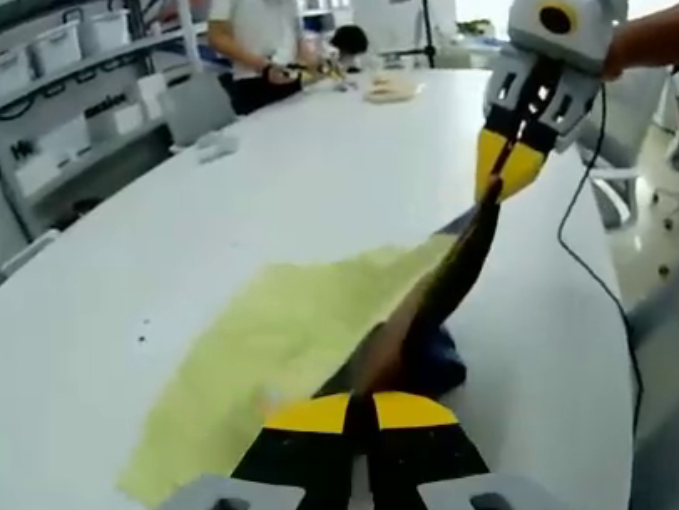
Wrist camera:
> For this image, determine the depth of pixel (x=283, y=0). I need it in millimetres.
~1294 mm
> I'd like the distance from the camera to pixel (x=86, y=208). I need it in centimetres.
~196 cm
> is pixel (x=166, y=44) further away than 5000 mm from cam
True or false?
false
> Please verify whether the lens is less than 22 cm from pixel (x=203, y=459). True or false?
false
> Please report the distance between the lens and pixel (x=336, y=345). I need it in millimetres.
~378 mm
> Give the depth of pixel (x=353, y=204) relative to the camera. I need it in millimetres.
~630 mm
